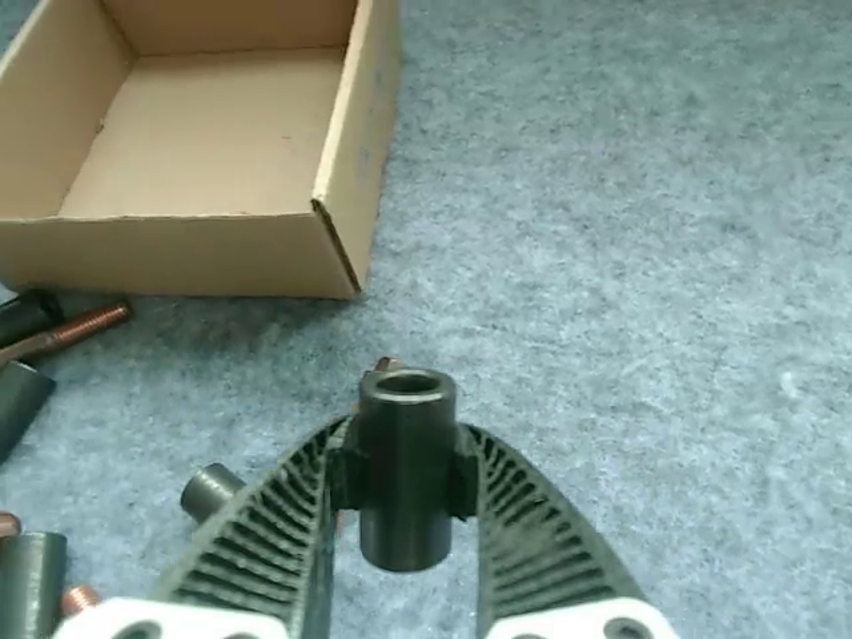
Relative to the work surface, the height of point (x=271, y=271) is 19 mm.
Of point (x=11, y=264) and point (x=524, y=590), point (x=11, y=264) is lower.
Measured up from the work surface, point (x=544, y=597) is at 103 mm.
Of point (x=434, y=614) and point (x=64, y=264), point (x=434, y=614) is lower.
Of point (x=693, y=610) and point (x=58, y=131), point (x=693, y=610) is lower.
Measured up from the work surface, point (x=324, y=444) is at 84 mm.
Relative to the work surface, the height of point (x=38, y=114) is 36 mm.
